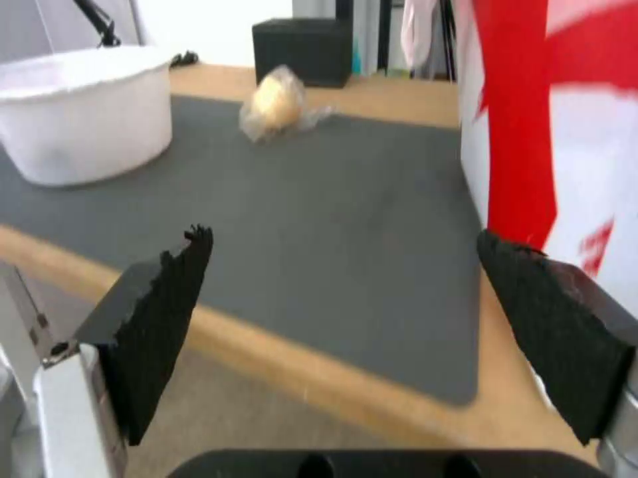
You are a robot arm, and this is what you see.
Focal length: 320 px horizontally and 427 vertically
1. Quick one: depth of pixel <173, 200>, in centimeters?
Estimated at 38.9cm.
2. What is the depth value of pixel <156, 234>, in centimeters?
I'd say 34.1cm.
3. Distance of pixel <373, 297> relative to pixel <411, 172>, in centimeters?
Around 19.1cm.
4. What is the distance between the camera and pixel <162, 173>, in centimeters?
Depth: 43.5cm.
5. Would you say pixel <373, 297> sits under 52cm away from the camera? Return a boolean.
True
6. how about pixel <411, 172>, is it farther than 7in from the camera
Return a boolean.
True
